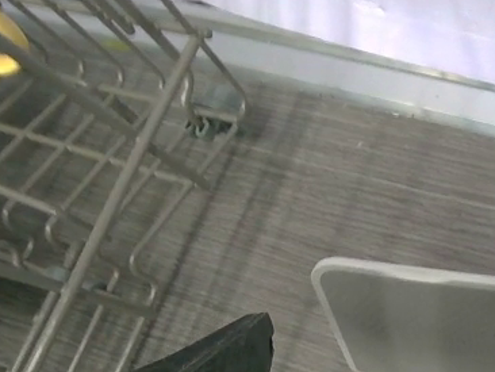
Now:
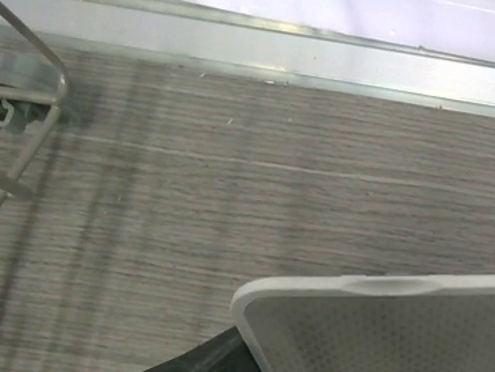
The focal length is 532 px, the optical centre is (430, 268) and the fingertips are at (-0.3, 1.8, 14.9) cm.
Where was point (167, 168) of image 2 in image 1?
[306, 177]
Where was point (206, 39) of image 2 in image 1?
[353, 76]
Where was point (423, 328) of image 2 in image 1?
[449, 312]
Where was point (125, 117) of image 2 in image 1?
[283, 134]
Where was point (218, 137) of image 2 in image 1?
[348, 156]
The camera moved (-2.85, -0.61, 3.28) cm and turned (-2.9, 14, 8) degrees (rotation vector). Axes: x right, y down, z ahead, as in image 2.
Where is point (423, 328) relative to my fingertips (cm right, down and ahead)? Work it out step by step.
Match in image 1: (449, 312)
Lens distortion: small
Corrected for the turn = (449, 312) rotated by (2.9, -14, -8) degrees = (322, 292)
Disparity in x = 322 - 423 = -101 px
Pixels from centre = 322 - 430 = -108 px
Depth = (focal length * move right - pixels from centre * move ahead) / disparity = (532 * (-2.85) - (-108) * 3.28) / (-101) = (-1516.2 - (-354.24)) / (-101) = -1161.96 / (-101) = 11.5 cm
Right of the camera = (x - centre x) * depth / focal length = (423 - 430) * 11.5 / 532 = -0.2 cm
Down from the camera = (y - centre y) * depth / focal length = (328 - 268) * 11.5 / 532 = 1.3 cm
Offset = (right, down, depth) - fingertips = (-0.2, 1.3, 11.5) - (-0.3, 1.8, 14.9) = (0.1, -0.5, -3.4) cm
If I closed now, would that point be between the fingertips? no
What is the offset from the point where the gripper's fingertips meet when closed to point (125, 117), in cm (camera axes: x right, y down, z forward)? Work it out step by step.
Match in image 1: (283, 134)
Lens distortion: too large to triangulate
Depth ~ 23.9 cm
Right of the camera ~ -13.9 cm
Down from the camera ~ -6.9 cm
Offset = (right, down, depth) - fingertips = (-13.9, -6.9, 23.9) - (-0.3, 1.8, 14.9) = (-13.6, -8.7, 9.0) cm
If I closed now, would that point be between the fingertips? no
